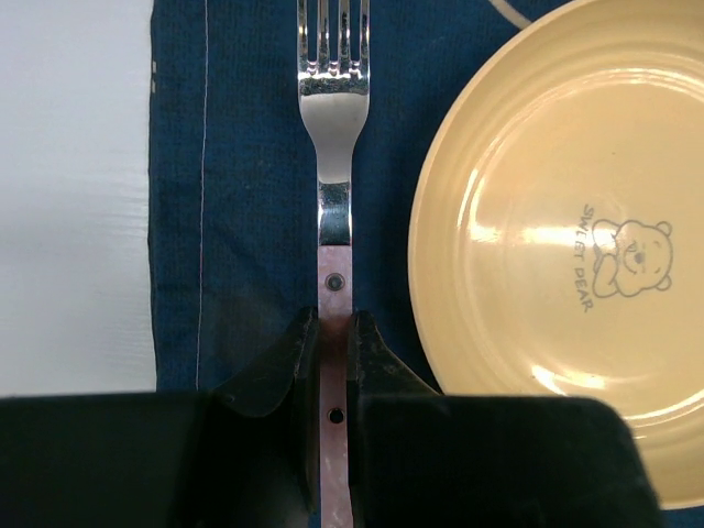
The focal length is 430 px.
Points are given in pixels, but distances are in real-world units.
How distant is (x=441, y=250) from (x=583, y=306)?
2.67 inches

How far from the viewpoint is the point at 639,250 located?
0.182 meters

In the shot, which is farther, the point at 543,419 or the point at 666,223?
the point at 666,223

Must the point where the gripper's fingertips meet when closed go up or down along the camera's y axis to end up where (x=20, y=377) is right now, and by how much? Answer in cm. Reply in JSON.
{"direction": "down", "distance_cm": 2.8}

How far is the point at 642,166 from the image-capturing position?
0.587ft

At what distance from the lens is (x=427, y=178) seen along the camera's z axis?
6.05 inches

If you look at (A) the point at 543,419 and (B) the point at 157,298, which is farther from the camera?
(B) the point at 157,298

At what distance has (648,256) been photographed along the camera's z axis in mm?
182

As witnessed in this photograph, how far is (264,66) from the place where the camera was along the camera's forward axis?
17.3 cm

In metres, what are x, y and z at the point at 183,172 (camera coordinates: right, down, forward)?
(-0.070, -0.040, 0.174)

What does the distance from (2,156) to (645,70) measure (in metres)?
0.262

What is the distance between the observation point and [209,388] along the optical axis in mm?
179

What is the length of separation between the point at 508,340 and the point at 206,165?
14.5cm

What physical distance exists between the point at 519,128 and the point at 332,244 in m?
0.094

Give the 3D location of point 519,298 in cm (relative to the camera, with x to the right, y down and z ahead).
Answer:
(6.9, 1.2, 18.0)

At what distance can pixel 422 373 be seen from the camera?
0.603 feet

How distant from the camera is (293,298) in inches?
7.04

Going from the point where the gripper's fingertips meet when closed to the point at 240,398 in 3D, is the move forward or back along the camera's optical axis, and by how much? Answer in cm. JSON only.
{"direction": "back", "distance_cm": 7.5}

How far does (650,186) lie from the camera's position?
0.590 ft

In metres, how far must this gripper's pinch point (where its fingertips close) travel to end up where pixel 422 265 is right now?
0.039

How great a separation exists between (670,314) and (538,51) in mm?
124

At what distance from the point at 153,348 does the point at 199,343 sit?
0.065 ft

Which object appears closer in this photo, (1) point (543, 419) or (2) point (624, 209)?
(1) point (543, 419)

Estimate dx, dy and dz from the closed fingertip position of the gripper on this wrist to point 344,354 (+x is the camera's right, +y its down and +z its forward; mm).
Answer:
(2, 11, -9)

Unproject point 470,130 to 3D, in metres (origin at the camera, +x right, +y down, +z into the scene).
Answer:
(0.045, -0.054, 0.166)
